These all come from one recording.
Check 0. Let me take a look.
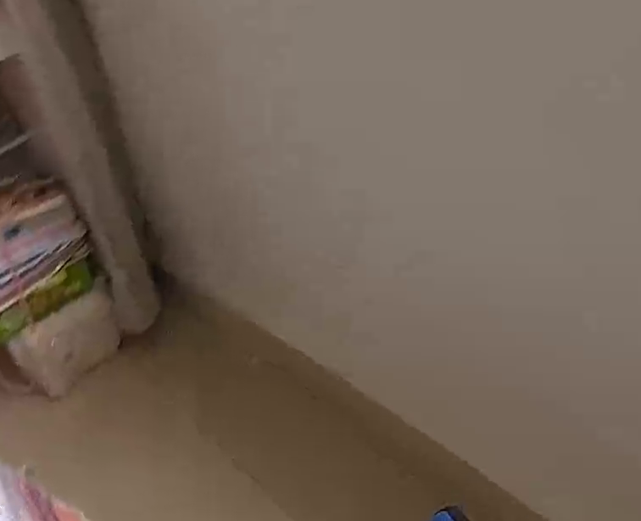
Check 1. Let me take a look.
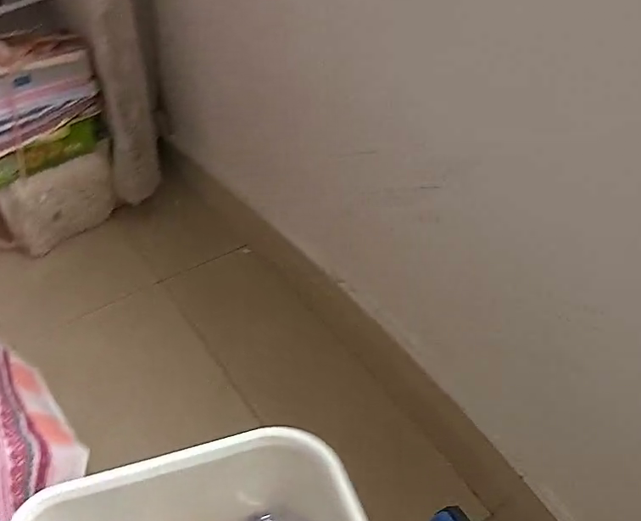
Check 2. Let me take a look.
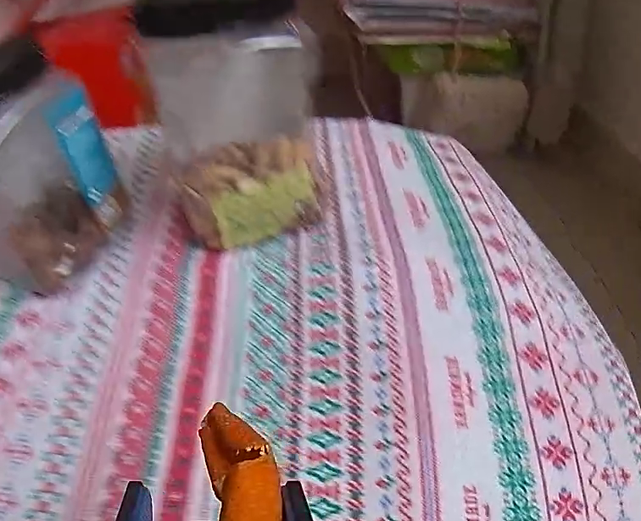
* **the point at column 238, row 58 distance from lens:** 265 mm
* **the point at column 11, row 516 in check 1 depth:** 273 mm
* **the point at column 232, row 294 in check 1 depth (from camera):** 796 mm
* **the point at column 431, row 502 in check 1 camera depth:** 541 mm
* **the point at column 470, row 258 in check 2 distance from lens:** 318 mm
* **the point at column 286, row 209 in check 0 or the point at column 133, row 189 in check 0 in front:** The point at column 286, row 209 in check 0
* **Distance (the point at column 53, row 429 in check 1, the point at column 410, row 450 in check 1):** 406 mm
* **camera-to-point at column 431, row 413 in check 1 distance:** 589 mm
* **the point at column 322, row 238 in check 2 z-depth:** 341 mm
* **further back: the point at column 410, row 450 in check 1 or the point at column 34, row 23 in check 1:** The point at column 34, row 23 in check 1
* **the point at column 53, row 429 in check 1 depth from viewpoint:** 408 mm
